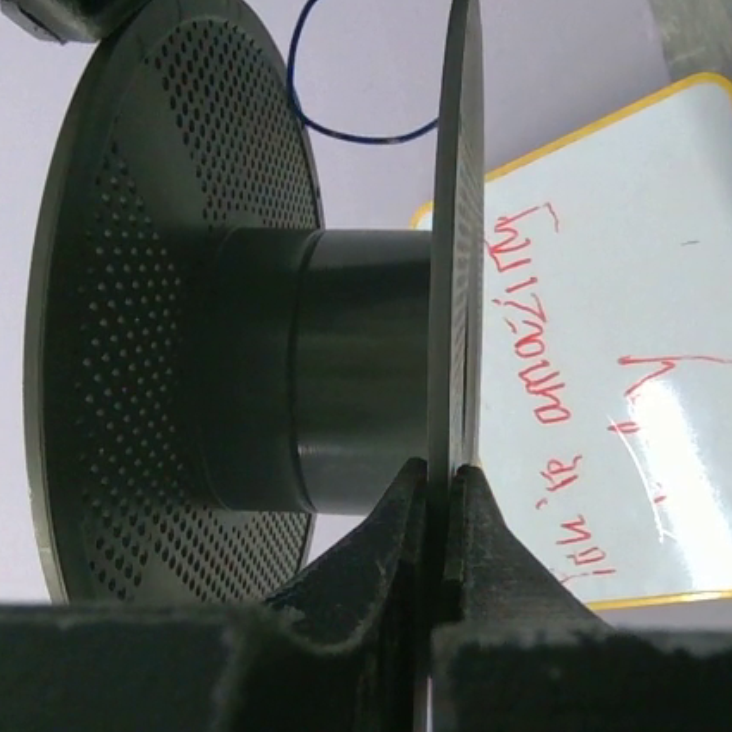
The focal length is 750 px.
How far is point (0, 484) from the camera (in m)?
0.642
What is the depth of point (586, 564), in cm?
58.3
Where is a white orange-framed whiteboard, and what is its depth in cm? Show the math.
Position in the image: (676, 498)
Endpoints: (567, 136), (706, 596)
Size in pixels = sqrt((706 - 567)^2 + (596 - 136)^2) = 481 px
Real size ≈ 34.8 cm
Distance from the camera = focal length * real size / size in pixels = 750 * 34.8 / 481 = 54.3 cm
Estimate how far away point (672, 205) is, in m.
0.508
